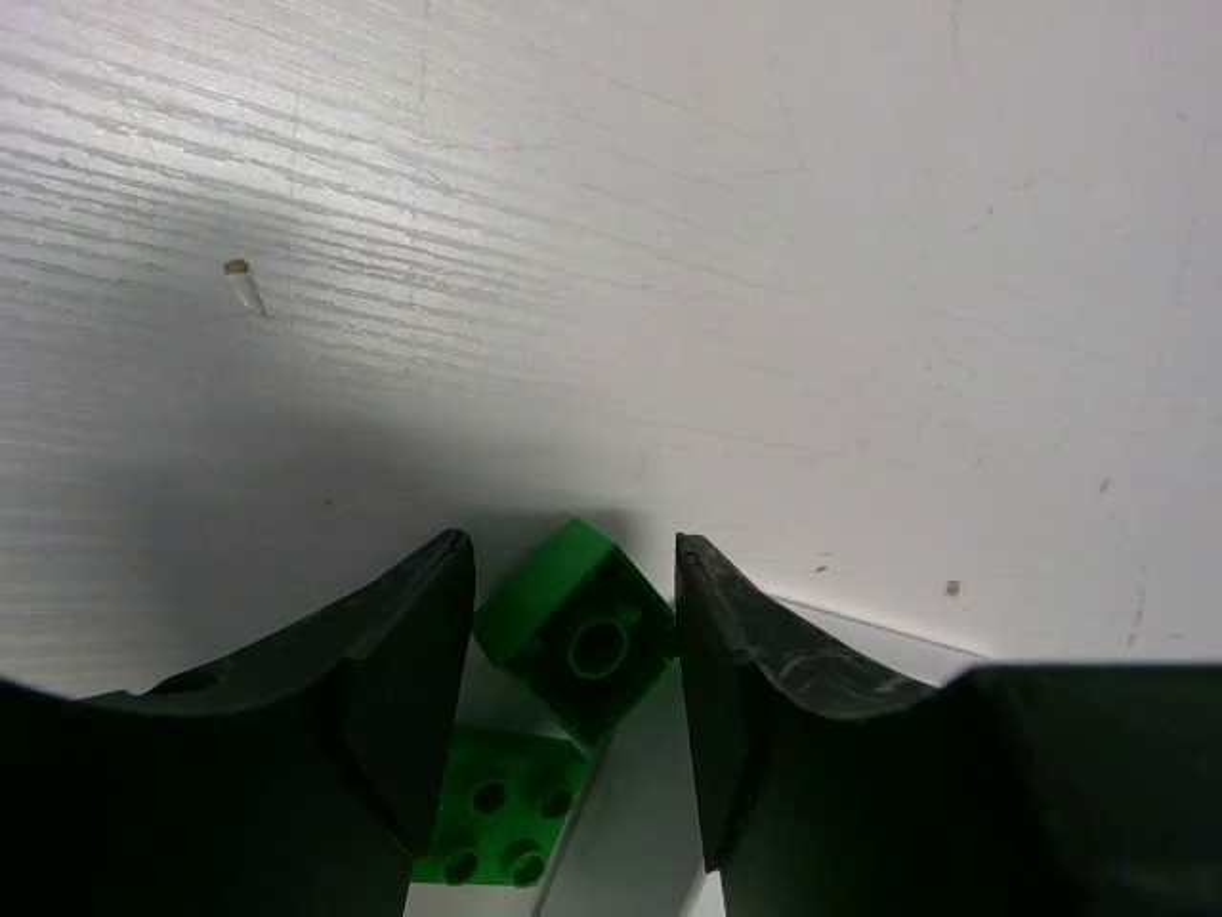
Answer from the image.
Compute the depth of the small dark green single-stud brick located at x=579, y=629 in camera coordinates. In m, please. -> 0.140
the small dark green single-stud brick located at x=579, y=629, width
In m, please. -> 0.035
